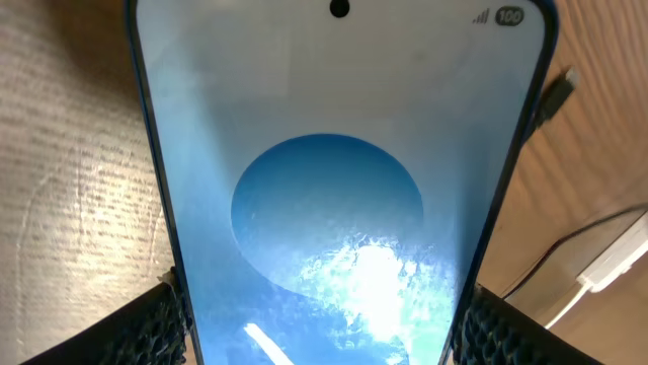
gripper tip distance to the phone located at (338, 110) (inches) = 2
